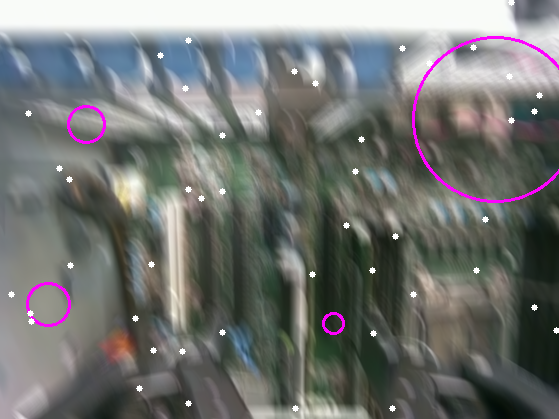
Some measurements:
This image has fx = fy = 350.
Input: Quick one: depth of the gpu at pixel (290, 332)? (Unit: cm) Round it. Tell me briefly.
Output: The depth is 17 centimetres.
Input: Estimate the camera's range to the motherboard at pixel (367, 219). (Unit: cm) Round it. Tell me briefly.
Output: About 24 centimetres.
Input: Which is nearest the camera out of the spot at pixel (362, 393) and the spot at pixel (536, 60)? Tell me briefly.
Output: The spot at pixel (536, 60) sits closer.
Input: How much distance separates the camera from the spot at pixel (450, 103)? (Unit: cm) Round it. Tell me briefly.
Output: Its depth is about 21 centimetres.
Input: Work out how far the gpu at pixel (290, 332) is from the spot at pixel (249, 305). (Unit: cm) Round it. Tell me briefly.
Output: 7 centimetres or so.
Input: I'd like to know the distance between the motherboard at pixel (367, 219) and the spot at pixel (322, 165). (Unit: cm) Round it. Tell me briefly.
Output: Around 5 centimetres, point to point.
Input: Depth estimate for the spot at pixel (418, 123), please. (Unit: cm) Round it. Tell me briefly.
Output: The camera is 22 centimetres from the spot at pixel (418, 123).
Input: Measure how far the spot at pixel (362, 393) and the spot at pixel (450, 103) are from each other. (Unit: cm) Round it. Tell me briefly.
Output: Around 20 centimetres, point to point.
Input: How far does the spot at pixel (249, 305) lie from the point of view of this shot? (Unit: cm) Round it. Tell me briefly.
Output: Roughly 24 centimetres from the viewpoint.
